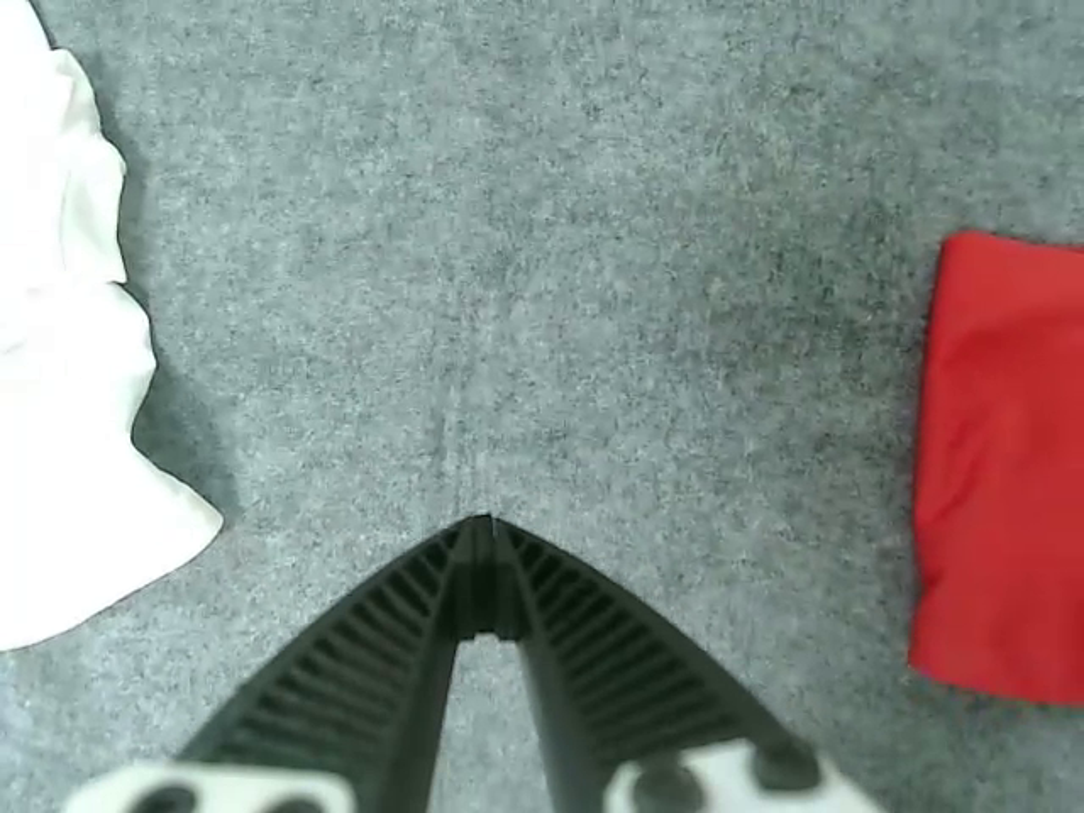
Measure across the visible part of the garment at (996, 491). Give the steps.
Actual size ≈ 14.9 cm
Edge pixels: (996, 237), (996, 693)
Apparent size = 693 − 237 = 456 px
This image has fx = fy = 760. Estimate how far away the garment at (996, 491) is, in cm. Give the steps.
Distance = focal length × actual size / apparent size = 760 × 14.9 / 456 = 24.8 cm
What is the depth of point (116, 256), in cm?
27.6
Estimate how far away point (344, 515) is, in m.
0.28
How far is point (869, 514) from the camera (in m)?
0.26
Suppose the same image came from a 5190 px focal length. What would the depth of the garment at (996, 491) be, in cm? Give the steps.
Distance = focal length × actual size / apparent size = 5190 × 14.9 / 456 = 169.6 cm
